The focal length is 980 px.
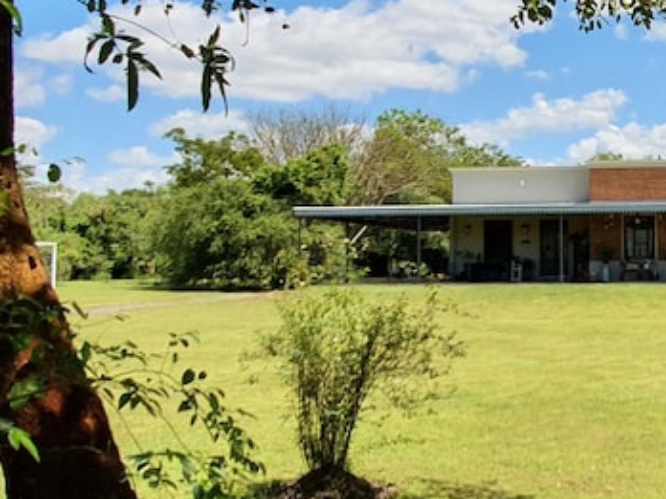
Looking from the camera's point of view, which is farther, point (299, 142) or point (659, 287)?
point (299, 142)

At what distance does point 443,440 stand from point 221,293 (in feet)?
76.4

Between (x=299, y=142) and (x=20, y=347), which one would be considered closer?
(x=20, y=347)

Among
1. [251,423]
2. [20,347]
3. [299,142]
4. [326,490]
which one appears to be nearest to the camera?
[20,347]

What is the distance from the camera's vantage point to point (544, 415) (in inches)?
407

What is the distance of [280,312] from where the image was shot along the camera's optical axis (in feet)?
24.5

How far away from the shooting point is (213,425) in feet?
10.0

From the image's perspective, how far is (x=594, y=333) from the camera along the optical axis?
17.7 metres

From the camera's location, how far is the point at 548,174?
34.3 metres

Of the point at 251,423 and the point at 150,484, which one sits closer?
the point at 150,484

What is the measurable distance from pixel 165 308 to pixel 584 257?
15.0m

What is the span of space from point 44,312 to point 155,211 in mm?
41352

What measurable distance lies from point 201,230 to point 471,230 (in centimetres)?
902

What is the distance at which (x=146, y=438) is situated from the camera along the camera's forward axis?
834 centimetres

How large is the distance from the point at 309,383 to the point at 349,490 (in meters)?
0.87

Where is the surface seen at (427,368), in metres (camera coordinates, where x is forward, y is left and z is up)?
(7.40, -0.73, -0.88)

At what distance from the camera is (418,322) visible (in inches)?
293

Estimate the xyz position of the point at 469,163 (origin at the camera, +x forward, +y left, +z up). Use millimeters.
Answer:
(63646, -8976, 5558)

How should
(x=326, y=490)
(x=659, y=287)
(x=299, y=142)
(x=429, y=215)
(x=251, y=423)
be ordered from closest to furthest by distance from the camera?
(x=326, y=490) → (x=251, y=423) → (x=659, y=287) → (x=429, y=215) → (x=299, y=142)

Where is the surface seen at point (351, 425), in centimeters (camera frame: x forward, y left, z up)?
(748, -19, -129)

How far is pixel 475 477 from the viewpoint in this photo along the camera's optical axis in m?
7.94

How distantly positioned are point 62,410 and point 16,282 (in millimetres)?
364

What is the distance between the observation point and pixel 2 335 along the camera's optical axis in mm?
2162
